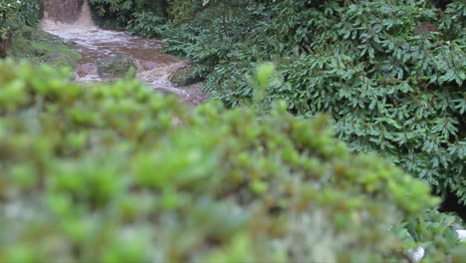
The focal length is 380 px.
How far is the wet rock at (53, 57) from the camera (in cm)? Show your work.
Opposite edges: (44, 58), (60, 55)
True span ≈ 39.5 cm
Apparent span = √((60 - 44)² + (58 - 55)²) = 16 px
Depth = focal length · true span / apparent span = 380 · 39.5 / 16 = 938.1 cm
